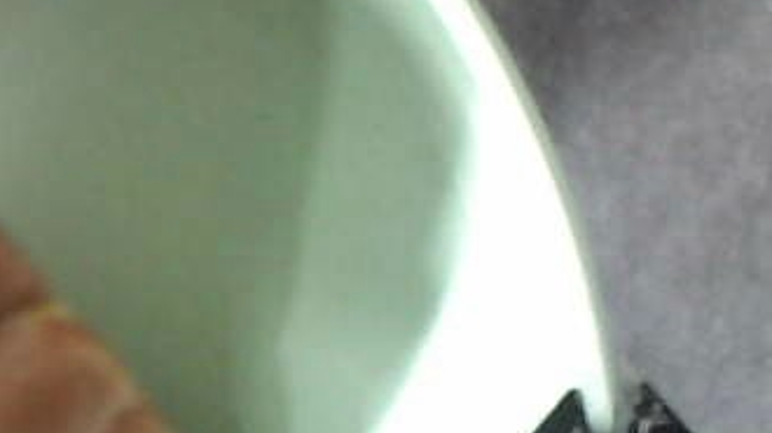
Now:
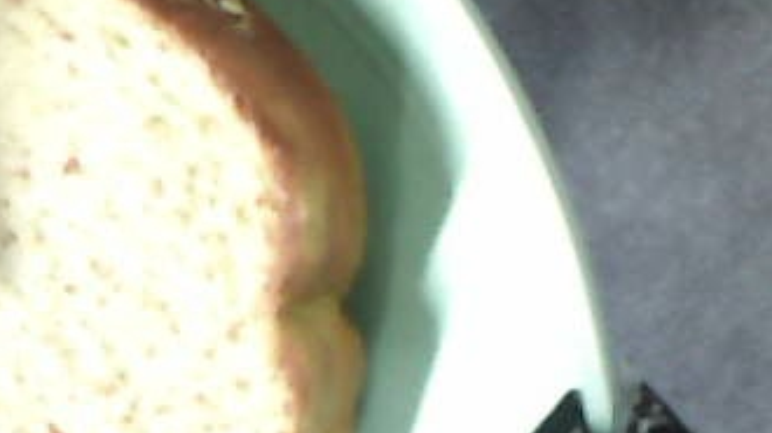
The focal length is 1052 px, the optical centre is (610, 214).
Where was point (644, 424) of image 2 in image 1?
on the gripper
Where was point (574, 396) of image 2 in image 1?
on the gripper
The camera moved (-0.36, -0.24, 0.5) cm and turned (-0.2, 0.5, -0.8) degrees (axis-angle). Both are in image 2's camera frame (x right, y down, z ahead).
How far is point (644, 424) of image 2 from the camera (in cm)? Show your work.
Same point in image 1: it moves with the camera, so can't triangulate
Depth ≈ 11.7 cm
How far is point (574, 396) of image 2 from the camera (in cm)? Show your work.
Same point in image 1: it moves with the camera, so can't triangulate
Depth ≈ 12.8 cm
